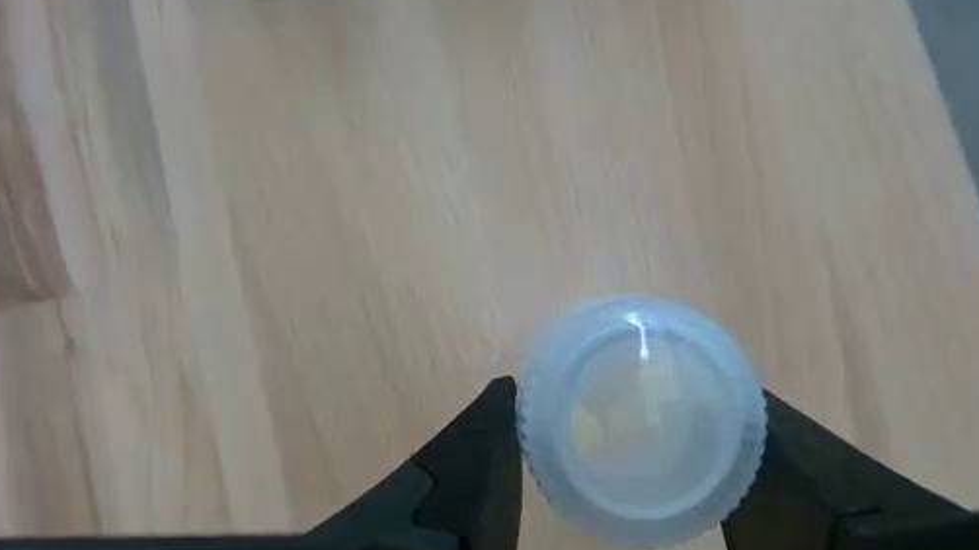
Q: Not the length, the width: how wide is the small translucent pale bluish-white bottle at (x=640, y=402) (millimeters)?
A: That'd be about 31 mm.
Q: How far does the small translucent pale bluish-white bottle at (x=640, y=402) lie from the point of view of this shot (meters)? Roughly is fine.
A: The depth is 0.07 m.
